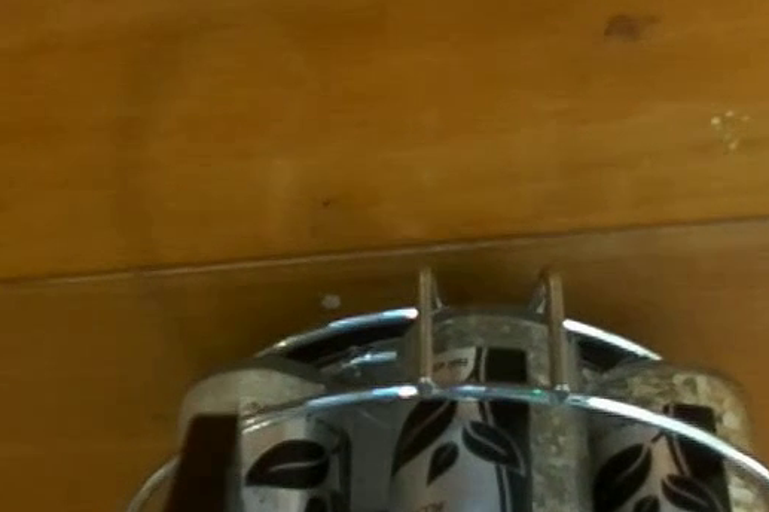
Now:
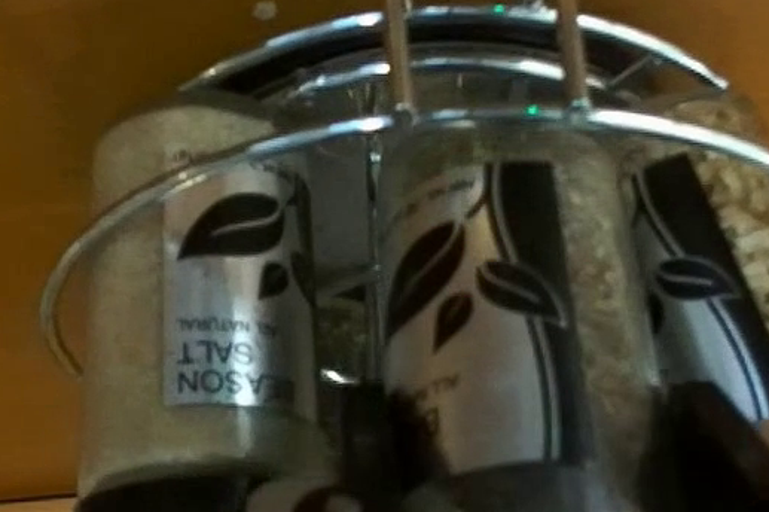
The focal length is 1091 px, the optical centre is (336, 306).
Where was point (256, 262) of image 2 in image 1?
[302, 495]
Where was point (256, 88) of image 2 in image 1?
[317, 359]
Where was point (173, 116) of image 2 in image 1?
[248, 376]
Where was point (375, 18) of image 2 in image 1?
[414, 313]
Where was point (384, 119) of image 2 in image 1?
[413, 389]
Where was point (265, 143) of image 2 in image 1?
[319, 400]
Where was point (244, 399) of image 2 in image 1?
out of view
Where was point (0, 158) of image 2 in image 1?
[103, 399]
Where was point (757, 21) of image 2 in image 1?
[725, 340]
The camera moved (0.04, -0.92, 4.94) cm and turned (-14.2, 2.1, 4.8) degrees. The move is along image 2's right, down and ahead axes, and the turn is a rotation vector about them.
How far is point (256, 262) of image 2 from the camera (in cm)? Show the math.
Same point in image 1: (302, 495)
Lens distortion: small
With the camera's turn undone = (302, 495) rotated by (14.2, -2.1, -4.8) degrees = (267, 227)
Parallax in y = 227 − 262 = -35 px
Pixels from centre = 227 − 306 = -79 px
Depth = (focal length × move down − pixels from centre × move ahead) ÷ parallax = (1091 × (-0.92) − (-79) × 4.94) ÷ (-35) = (-1003.72 − (-390.26)) ÷ (-35) = -613.46 ÷ (-35) = 17.5 cm
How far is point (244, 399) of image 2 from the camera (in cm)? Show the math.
Same point in image 1: out of view, so can't triangulate
Depth by eye ≈ 17.1 cm
